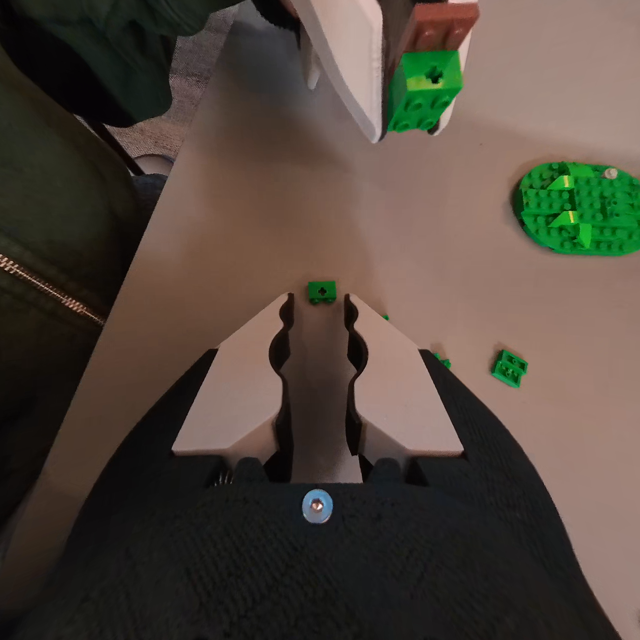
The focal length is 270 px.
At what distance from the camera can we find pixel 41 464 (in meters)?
0.186

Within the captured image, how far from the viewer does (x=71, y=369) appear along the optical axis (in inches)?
6.87

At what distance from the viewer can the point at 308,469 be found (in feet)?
0.476

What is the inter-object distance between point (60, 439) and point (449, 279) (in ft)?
0.772

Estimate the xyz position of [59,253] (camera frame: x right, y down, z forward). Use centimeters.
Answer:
(-15.3, -3.9, 15.8)

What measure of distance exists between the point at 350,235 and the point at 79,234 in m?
0.166

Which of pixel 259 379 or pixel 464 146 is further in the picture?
pixel 464 146

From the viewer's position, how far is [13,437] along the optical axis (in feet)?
0.546

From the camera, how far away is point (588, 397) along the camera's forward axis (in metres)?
0.160

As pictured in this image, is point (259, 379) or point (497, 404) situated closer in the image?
point (259, 379)

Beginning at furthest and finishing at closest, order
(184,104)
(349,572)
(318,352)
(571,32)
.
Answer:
(184,104) > (571,32) > (318,352) > (349,572)

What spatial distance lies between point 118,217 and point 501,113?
10.98 inches

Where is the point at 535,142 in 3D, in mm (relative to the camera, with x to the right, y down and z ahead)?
(150, -124, 187)

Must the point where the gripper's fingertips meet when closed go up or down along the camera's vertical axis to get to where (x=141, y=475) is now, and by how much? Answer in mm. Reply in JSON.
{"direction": "down", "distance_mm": 48}

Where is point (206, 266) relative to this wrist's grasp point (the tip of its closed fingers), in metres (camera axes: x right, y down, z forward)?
(-0.068, -0.018, 0.007)

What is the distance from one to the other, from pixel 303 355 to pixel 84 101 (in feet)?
0.878

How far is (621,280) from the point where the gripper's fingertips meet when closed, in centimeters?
19.7

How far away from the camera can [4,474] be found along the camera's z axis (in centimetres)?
17.1

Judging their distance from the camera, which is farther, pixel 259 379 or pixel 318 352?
pixel 318 352

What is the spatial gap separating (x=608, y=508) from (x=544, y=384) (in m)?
0.073

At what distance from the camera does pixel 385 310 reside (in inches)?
6.39

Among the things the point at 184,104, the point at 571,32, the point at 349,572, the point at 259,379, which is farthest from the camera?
the point at 184,104

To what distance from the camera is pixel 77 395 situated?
14.5 cm

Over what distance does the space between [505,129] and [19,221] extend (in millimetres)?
303

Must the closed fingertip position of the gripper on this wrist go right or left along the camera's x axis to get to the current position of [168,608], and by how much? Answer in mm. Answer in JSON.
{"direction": "left", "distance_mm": 22}

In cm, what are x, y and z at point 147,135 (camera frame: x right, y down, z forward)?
(-62.8, -67.3, 97.9)

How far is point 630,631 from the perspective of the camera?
0.140 metres
